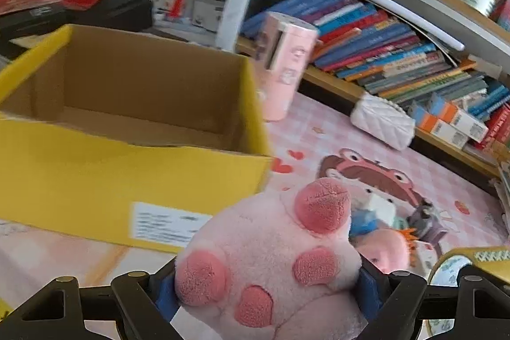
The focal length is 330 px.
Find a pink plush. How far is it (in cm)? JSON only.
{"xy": [269, 262], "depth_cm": 11.0}
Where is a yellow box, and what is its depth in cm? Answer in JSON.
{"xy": [123, 155], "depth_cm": 20.3}
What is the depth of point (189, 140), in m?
0.41
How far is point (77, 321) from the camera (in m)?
0.07
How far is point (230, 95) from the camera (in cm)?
40.7
